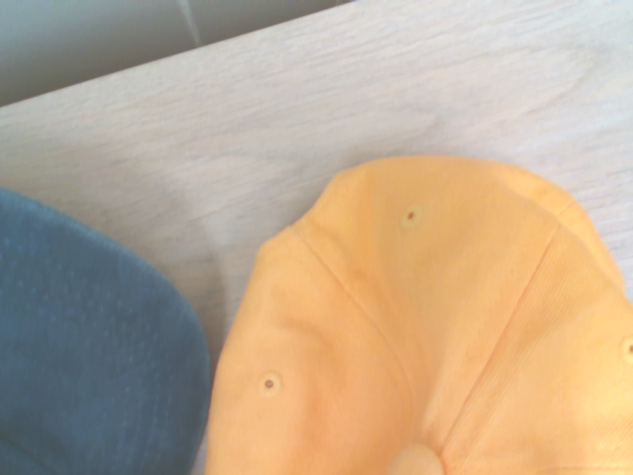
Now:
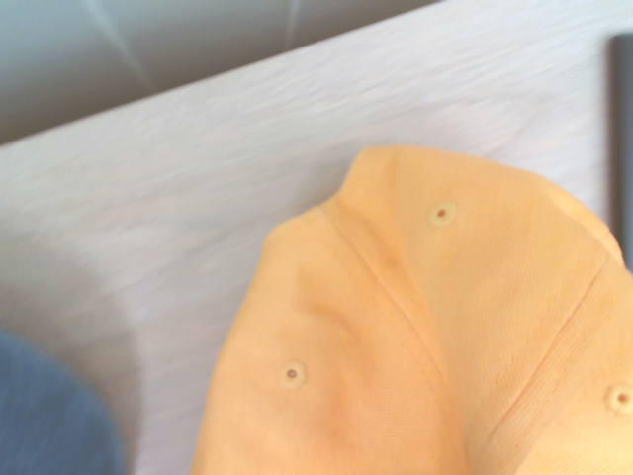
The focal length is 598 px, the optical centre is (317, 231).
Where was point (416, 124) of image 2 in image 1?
[485, 69]
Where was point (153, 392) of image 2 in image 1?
[233, 311]
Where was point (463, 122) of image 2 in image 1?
[528, 68]
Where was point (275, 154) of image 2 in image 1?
[351, 94]
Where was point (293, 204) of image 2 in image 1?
[367, 141]
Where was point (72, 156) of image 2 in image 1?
[166, 89]
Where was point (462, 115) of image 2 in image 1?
[528, 62]
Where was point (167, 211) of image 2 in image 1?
[250, 143]
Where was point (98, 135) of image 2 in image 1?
[190, 69]
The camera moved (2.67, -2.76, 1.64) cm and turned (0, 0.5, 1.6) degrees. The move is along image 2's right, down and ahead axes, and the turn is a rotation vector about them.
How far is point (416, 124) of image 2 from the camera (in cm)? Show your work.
Match in image 1: (485, 69)
Lens distortion: small
With the camera's turn undone = (485, 69) rotated by (0, -0.5, -1.6) degrees = (475, 65)
Parallax in x = 475 − 416 = 59 px
Pixels from centre = 475 − 317 = 158 px
Depth = (focal length × move right − pixels from centre × move ahead) / parallax = (598 × 2.67 − 158 × 1.64) / 59 = (1596.66 − 259.12) / 59 = 1337.54 / 59 = 22.7 cm
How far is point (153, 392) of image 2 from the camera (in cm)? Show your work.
Match in image 1: (233, 311)
Lens distortion: small
With the camera's turn undone = (233, 311) rotated by (0, -0.5, -1.6) degrees = (230, 313)
Parallax in y = 313 − 392 = -79 px
Pixels from centre = 313 − 231 = 82 px
Depth = (focal length × move down − pixels from centre × move ahead) / parallax = (598 × (-2.76) − 82 × 1.64) / (-79) = (-1650.48 − 134.48) / (-79) = -1784.96 / (-79) = 22.6 cm
